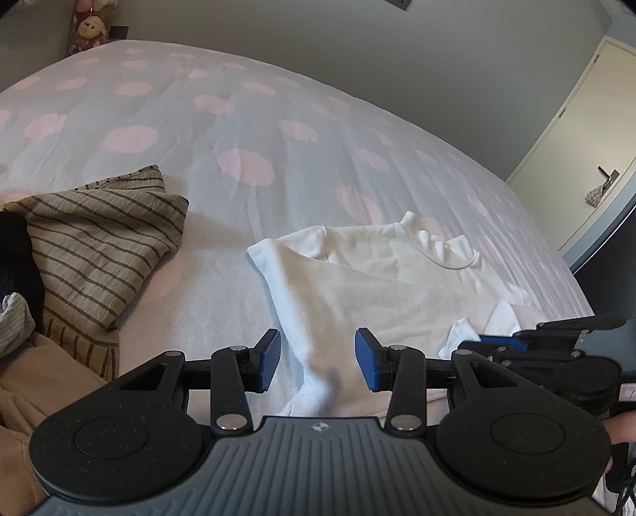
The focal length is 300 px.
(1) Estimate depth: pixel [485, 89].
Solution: about 147.8 centimeters
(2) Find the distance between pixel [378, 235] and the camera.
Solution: about 35.3 centimeters
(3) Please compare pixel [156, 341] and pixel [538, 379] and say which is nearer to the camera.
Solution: pixel [538, 379]
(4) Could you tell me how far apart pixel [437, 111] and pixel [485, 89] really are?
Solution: about 40.4 centimeters
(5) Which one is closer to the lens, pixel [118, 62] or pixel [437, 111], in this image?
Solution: pixel [118, 62]
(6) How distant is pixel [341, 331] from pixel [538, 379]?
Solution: about 15.3 centimeters
